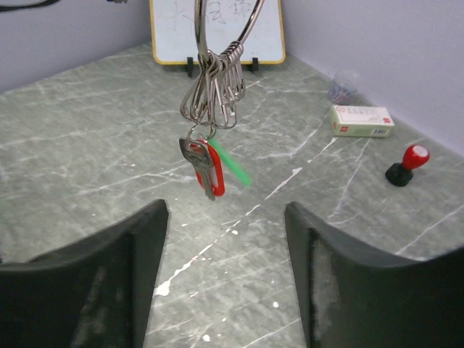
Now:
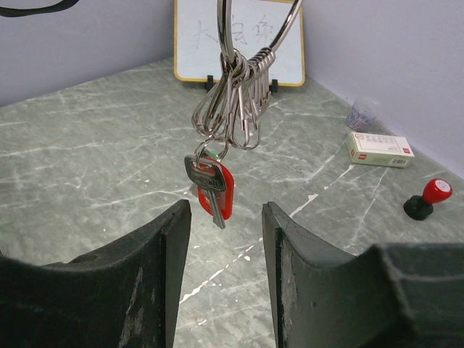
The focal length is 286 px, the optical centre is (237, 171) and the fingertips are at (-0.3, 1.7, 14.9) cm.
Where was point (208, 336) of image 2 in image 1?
[200, 306]
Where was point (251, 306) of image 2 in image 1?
[241, 276]
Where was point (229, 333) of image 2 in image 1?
[220, 303]
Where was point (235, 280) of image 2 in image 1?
[224, 254]
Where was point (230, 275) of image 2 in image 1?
[219, 249]
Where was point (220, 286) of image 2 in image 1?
[209, 260]
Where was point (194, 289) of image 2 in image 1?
[185, 264]
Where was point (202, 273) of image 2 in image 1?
[192, 249]
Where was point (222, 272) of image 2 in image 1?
[211, 246]
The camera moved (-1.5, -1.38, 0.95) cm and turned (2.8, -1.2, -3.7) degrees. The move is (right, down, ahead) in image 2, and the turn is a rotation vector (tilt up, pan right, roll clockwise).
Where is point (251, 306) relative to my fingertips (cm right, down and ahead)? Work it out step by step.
Same point in image 1: (241, 276)
Lens distortion: small
With the camera's turn undone = (241, 276) rotated by (-2.8, 1.2, 3.7) degrees = (240, 292)
Shift in y = 292 - 306 = -14 px
Pixels from centre = 292 - 171 = 121 px
Depth = (focal length * move down - pixels from centre * move ahead) / shift = (286 * (-1.38) - 121 * 0.95) / (-14) = (-394.68 - 114.95) / (-14) = -509.63 / (-14) = 36.4 cm
Right of the camera = (x - centre x) * depth / focal length = (251 - 237) * 36.4 / 286 = 1.8 cm
Down from the camera = (y - centre y) * depth / focal length = (306 - 171) * 36.4 / 286 = 17.2 cm
Offset = (right, down, depth) - fingertips = (1.8, 17.2, 36.4) - (-0.3, 1.7, 14.9) = (2.1, 15.5, 21.5) cm
Between the fingers? no
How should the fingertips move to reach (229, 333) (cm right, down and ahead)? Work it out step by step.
Same point in image 1: (220, 303)
Lens distortion: small, but the point shifts too little to triangulate reliably
Depth ~ 34.2 cm
Right of the camera ~ -1.0 cm
Down from the camera ~ 19.6 cm
Offset = (right, down, depth) - fingertips = (-1.0, 19.6, 34.2) - (-0.3, 1.7, 14.9) = (-0.7, 17.9, 19.3) cm
Between the fingers? no
